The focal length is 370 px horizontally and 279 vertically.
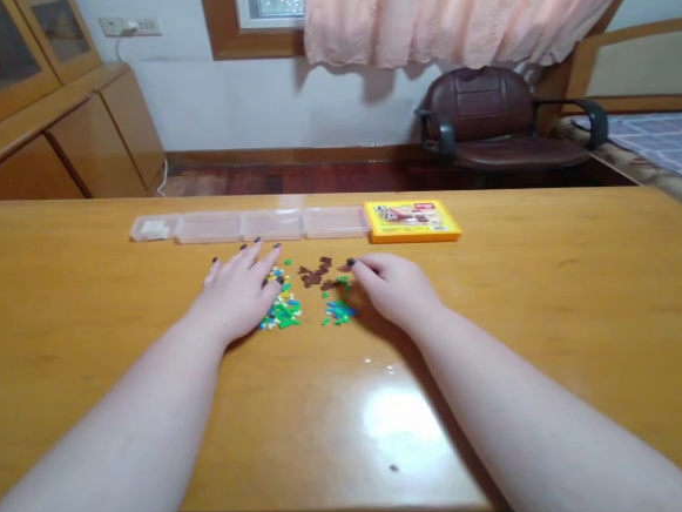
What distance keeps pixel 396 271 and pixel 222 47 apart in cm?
154.2

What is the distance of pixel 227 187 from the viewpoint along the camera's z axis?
176.4 centimetres

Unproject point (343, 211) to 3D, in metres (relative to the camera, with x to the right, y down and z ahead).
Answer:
(0.004, -0.095, 0.591)

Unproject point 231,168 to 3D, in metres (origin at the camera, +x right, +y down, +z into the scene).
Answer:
(-0.590, -0.621, 1.847)

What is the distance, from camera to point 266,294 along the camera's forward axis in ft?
1.387

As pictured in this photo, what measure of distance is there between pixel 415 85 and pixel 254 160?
926 millimetres

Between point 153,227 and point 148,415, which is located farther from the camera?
point 153,227

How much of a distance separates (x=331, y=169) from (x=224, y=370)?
157.9 cm

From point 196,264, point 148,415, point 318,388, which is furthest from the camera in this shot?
point 196,264

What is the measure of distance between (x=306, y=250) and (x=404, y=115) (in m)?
1.516

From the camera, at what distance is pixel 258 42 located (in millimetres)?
1271

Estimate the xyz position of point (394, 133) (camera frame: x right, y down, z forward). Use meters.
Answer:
(0.275, -0.814, 1.777)

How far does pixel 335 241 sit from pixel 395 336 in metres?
0.187

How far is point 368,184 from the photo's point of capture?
5.825 feet

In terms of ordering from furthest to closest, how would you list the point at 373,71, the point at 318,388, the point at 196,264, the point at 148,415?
the point at 373,71 → the point at 196,264 → the point at 318,388 → the point at 148,415

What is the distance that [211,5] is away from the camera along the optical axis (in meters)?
1.128

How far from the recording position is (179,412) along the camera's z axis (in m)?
0.313

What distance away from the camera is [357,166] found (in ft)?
5.913

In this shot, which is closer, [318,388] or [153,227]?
[318,388]

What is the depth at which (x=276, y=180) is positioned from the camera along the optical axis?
5.906 feet

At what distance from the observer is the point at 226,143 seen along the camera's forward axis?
1802 mm

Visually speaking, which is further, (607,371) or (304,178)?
(304,178)

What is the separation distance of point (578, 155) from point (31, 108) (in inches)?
75.20
